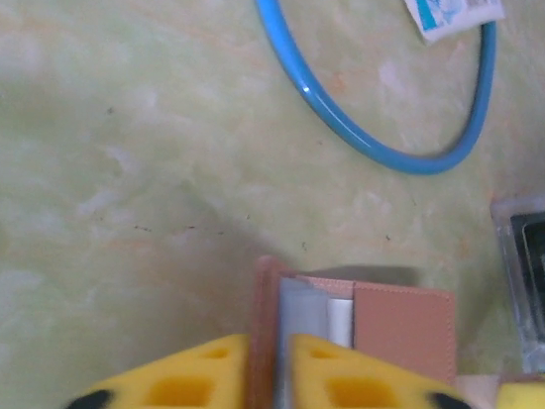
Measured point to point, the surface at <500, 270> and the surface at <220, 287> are 8 in apart.
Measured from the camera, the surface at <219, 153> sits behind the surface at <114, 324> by 1 in.
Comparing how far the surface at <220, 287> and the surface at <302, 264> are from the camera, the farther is the surface at <302, 264>.
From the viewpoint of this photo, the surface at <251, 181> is 6 in away.
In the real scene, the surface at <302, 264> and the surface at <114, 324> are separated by 3 in, point to point.
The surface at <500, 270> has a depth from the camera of 10 in.
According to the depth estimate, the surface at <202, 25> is 6 in from the camera.
